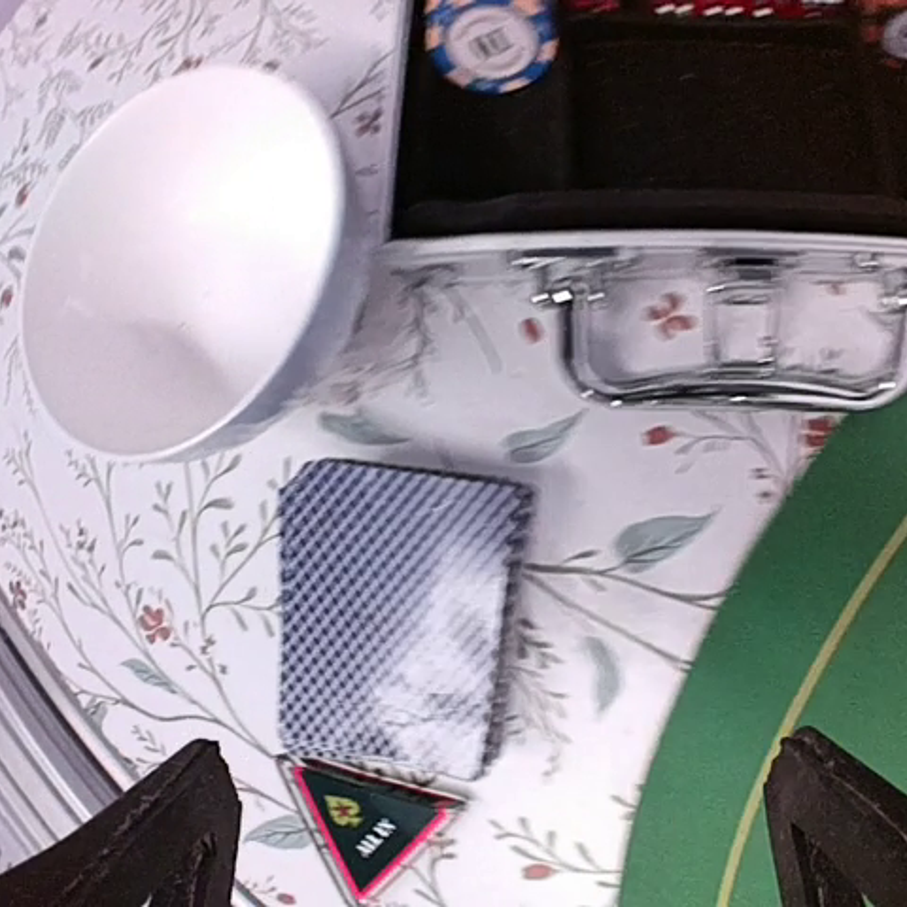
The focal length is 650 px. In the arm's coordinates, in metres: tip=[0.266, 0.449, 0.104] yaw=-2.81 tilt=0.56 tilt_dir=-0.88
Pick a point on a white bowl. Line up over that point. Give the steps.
White bowl: at (195, 284)
Going straight down, the gripper lands at: (569, 648)
Gap right in the image ≈ -0.125 m
Gap up in the image ≈ 0.122 m
Image right, in the arm's axes = (cos(yaw), sin(yaw)) = (cos(-2.81), sin(-2.81)) = (-0.946, -0.326)
Image up, in the arm's axes = (-sin(yaw), cos(yaw)) = (0.326, -0.946)
Move = gap right × image right + gap up × image up = -0.125 × (-0.946, -0.326) + 0.122 × (0.326, -0.946) = (0.158, -0.075) m
New position = tip + move = (0.266, 0.449) + (0.158, -0.075) = (0.424, 0.374) m
Length of the move = √(0.158² + (-0.075)²) = 0.175 m
Lined up already (within 0.02 m)? 0.175 ≥ 0.02, so no
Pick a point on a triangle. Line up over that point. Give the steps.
Triangle: at (375, 821)
Going straight down, the gripper lands at: (569, 648)
Gap right in the image ≈ -0.065 m
Gap up in the image ≈ -0.065 m
Image right, in the arm's axes = (cos(yaw), sin(yaw)) = (cos(-2.81), sin(-2.81)) = (-0.946, -0.326)
Image up, in the arm's axes = (-sin(yaw), cos(yaw)) = (0.326, -0.946)
Move = gap right × image right + gap up × image up = -0.065 × (-0.946, -0.326) + (-0.065) × (0.326, -0.946) = (0.040, 0.083) m
New position = tip + move = (0.266, 0.449) + (0.040, 0.083) = (0.306, 0.532) m
Length of the move = √(0.040² + 0.083²) = 0.092 m
Lined up already (within 0.02 m)? 0.092 ≥ 0.02, so no
